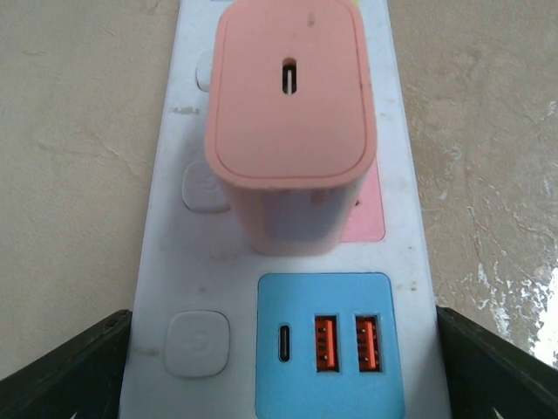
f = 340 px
Query: Distance of the point at column 109, row 230 from the lens, in cm? Round it. Number only.
Result: 19
Query: What's the camera depth reading for the point at column 416, row 367, in cm? Round it. Number only.
Result: 8
Query: What depth would a depth sensor at the camera report for the point at column 518, row 345, in cm? Round it. Number only.
Result: 14
